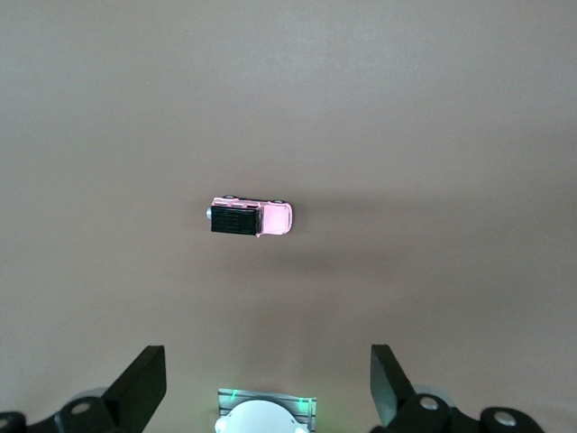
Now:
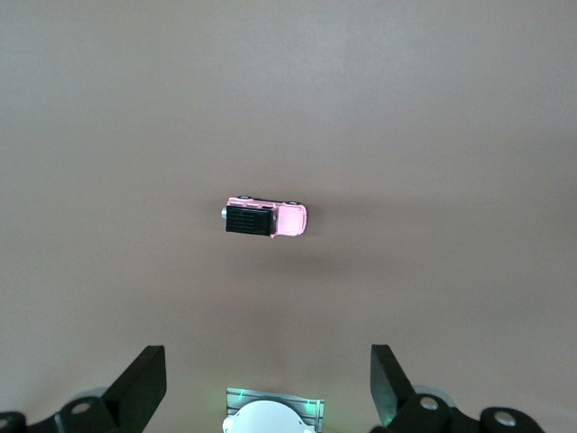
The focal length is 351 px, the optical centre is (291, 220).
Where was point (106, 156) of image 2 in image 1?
[89, 159]
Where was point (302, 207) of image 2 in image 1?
[287, 205]
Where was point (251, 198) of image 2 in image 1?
[236, 198]
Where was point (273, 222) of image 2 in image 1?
[259, 221]
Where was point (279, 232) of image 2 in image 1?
[264, 231]
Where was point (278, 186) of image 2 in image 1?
[263, 185]
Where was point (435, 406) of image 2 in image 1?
on the gripper
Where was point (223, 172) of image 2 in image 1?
[207, 172]
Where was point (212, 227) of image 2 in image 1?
[197, 228]
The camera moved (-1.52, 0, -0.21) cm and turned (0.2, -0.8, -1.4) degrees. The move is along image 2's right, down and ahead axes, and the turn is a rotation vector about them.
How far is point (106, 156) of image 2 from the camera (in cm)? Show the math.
Same point in image 1: (89, 159)
Lens distortion: small
With the camera's turn undone = (89, 159) rotated by (-0.2, 0.8, 1.4) degrees = (97, 156)
Shift in x = 97 - 106 = -9 px, too small to triangulate
Depth: about 58.6 cm
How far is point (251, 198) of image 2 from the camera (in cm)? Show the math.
Same point in image 1: (236, 198)
Lens distortion: small
With the camera's turn undone = (236, 198) rotated by (-0.2, 0.8, 1.4) degrees = (242, 198)
Shift in x = 242 - 251 = -9 px, too small to triangulate
Depth: about 56.7 cm
